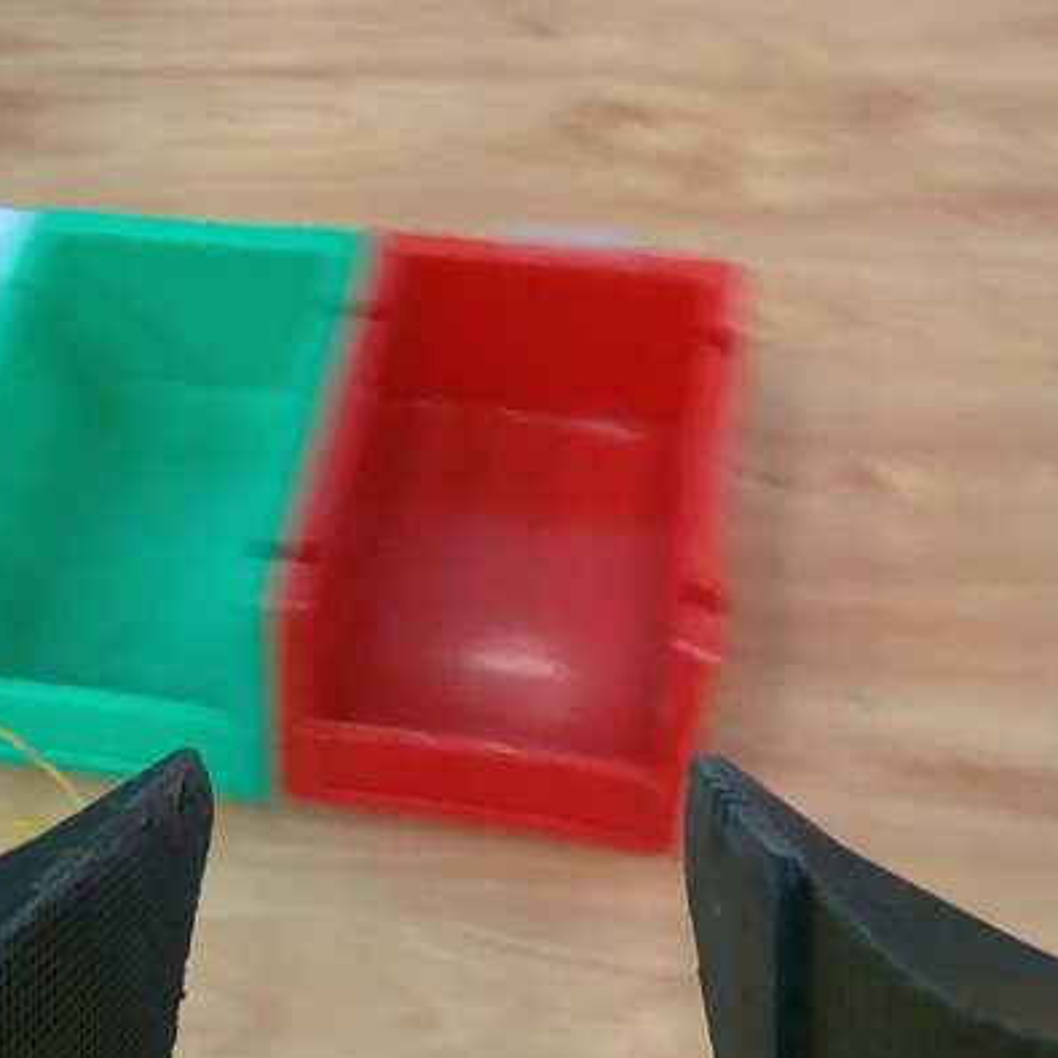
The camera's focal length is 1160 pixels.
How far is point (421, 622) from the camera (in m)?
0.396
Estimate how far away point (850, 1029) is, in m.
0.082
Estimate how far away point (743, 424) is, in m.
0.427
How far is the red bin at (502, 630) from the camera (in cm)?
36.5
